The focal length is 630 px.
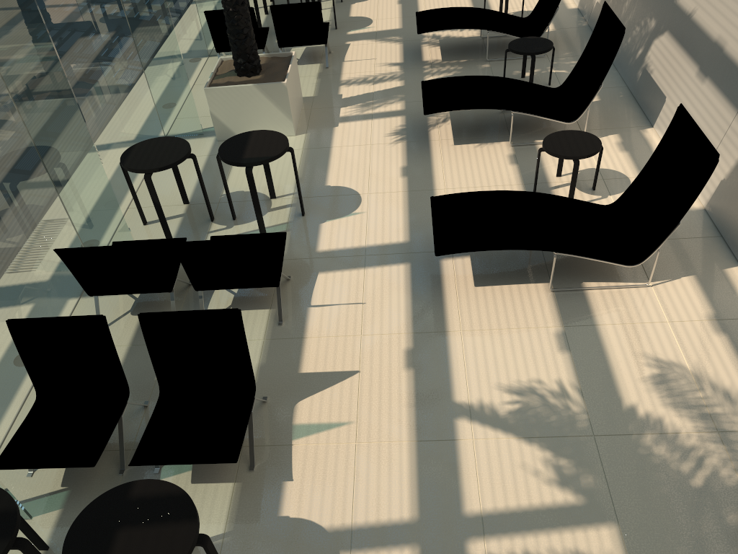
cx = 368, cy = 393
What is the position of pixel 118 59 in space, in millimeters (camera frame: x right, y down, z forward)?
(-2733, -3648, 6857)

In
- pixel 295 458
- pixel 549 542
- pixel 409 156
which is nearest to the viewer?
pixel 549 542

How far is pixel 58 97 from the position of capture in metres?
4.97

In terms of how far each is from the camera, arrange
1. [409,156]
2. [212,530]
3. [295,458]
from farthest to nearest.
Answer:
1. [409,156]
2. [295,458]
3. [212,530]

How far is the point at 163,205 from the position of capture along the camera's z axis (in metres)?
6.93

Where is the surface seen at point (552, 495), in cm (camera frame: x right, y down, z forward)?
(117, 65, 402)

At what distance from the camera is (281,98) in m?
7.51

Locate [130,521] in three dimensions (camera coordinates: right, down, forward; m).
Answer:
(-1.22, 0.66, 3.22)

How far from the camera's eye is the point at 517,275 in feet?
18.3

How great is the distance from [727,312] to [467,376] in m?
2.21

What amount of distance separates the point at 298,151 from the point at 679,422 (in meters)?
5.38

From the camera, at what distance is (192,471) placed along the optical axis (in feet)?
14.4

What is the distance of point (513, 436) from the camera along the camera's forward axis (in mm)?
4368

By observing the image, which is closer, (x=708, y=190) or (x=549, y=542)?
(x=549, y=542)

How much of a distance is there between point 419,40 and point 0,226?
7.44m

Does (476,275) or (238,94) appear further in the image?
(238,94)

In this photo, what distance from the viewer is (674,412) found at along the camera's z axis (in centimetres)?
440

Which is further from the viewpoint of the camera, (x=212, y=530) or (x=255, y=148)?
(x=255, y=148)

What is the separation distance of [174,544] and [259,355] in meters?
2.29

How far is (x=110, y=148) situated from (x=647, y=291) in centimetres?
550

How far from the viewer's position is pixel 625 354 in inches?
190

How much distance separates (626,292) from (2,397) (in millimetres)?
5048

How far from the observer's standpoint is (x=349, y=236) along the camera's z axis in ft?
20.4
